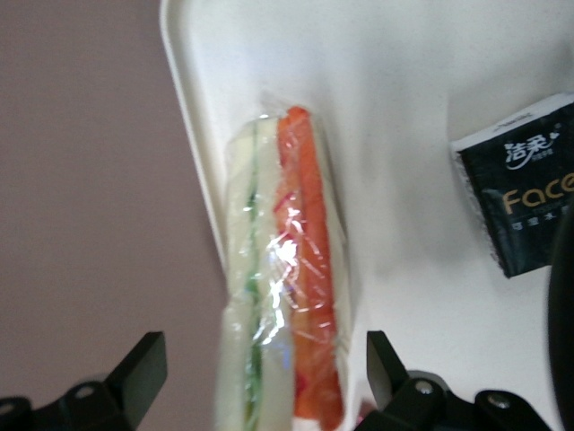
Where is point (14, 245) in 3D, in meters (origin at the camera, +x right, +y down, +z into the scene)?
(-0.197, 0.021, 0.244)

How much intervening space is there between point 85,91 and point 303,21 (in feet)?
0.43

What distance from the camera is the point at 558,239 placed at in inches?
6.28

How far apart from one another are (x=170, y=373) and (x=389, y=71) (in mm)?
259

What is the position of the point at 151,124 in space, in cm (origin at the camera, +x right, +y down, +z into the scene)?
(-8.1, -5.3, 20.0)

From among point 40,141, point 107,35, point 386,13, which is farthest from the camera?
point 40,141

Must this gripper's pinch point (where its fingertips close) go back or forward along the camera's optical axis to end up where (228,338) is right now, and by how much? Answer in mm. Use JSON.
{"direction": "forward", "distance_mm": 20}

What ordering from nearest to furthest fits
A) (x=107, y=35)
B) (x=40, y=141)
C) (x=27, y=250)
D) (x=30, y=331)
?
1. (x=107, y=35)
2. (x=40, y=141)
3. (x=27, y=250)
4. (x=30, y=331)

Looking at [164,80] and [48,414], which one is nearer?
[48,414]

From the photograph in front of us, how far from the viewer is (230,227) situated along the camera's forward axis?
7.31 inches

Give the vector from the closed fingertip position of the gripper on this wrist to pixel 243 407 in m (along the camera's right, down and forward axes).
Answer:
(-0.013, 0.037, 0.008)

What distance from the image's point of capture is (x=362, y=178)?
0.629 ft

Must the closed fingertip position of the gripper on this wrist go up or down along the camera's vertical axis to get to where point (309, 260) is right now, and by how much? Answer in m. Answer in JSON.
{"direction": "up", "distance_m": 0.032}

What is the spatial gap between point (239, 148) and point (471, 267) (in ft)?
0.49

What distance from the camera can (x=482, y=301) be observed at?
0.21 metres

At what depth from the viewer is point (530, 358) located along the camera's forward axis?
0.713ft

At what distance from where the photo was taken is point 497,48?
6.37 inches

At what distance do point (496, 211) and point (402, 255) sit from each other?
2.32 inches

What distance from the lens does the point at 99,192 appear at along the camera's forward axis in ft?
0.72

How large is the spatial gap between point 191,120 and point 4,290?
210mm

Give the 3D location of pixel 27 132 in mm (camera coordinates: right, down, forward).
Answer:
(-164, -52, 212)

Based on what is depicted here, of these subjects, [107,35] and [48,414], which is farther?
[107,35]

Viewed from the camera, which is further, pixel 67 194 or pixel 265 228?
pixel 67 194

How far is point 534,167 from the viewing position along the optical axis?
0.493 feet

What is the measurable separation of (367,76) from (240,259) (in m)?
0.11

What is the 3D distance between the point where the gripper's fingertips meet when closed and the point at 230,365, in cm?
3.2

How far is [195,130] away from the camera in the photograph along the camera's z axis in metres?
0.19
